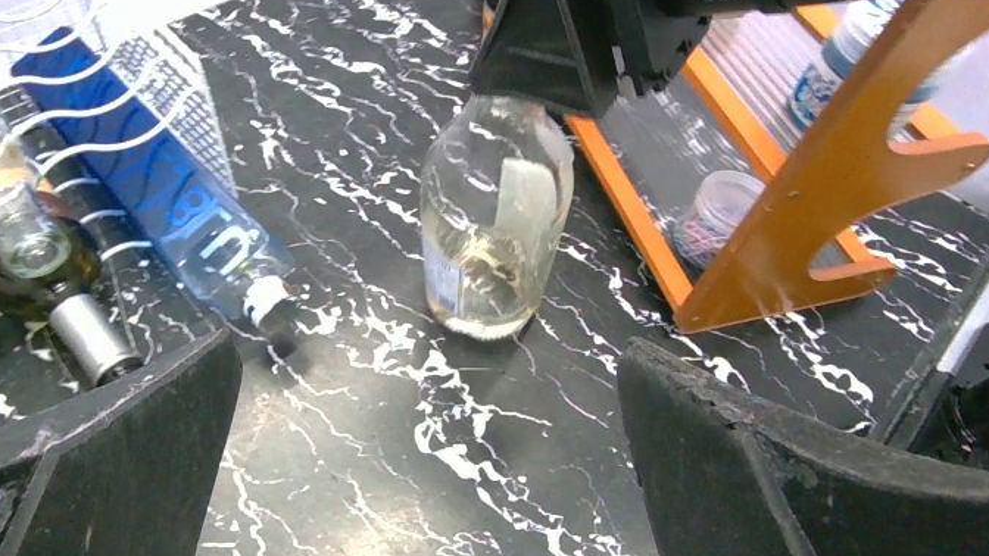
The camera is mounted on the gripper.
After a pan to centre the orange wooden stand at (x=851, y=172) that stops halfway, on which side of centre does the orange wooden stand at (x=851, y=172) remain, right or left?
Right.
Suppose the photo fades out column by column, beginning on the right. Is the orange wooden stand at (x=851, y=172) gone before the middle of the picture?
Yes.
